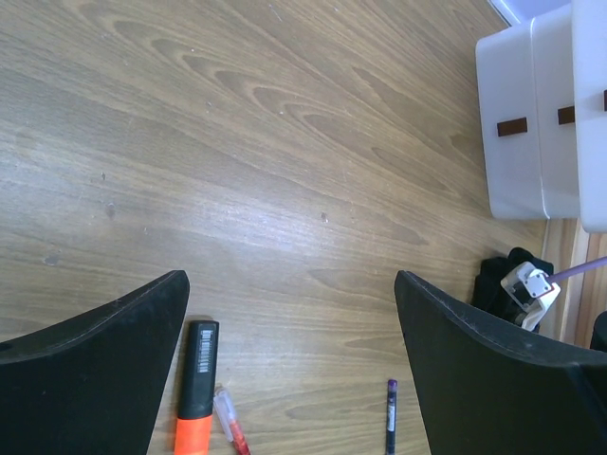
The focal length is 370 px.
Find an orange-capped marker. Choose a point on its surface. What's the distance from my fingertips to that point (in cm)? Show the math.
Where the fingertips would meet: at (290, 278), depth ≈ 14.9 cm
Orange-capped marker: at (194, 411), depth ≈ 28.3 cm
Forward = object depth − fingertip depth = 28.3 − 14.9 = 13.4 cm
Right of the fingertips ≈ -7.9 cm
Down from the fingertips ≈ 11.9 cm
Straight-line distance = √(forward² + right² + down²) = √(13.4² + (-7.9)² + 11.9²) = 19.6 cm
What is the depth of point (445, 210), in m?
0.50
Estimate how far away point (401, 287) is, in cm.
14.3
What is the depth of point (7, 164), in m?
0.23
